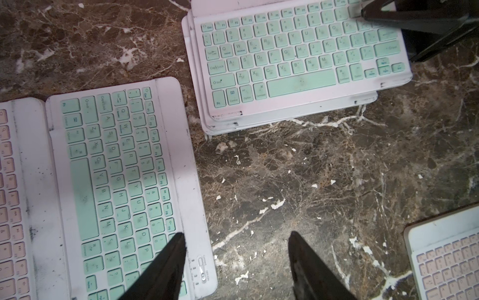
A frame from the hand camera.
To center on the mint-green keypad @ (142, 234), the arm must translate left.
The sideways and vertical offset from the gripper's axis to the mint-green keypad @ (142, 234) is 10.6 cm to the left and 8.2 cm down.
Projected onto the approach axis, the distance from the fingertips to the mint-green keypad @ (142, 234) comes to 6.5 cm.
